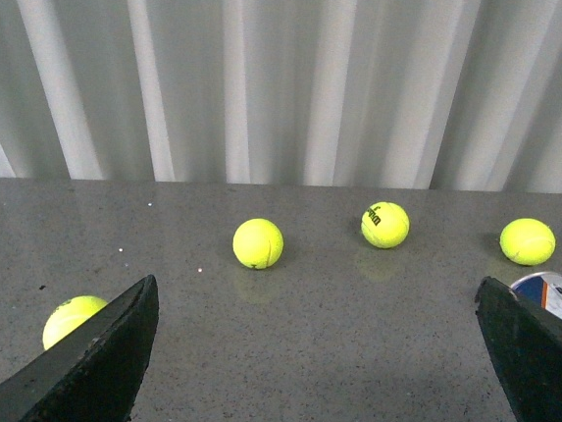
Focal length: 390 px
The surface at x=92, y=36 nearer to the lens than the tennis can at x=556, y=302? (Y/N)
N
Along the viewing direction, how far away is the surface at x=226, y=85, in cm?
64.3 cm
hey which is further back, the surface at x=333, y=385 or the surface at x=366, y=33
the surface at x=366, y=33
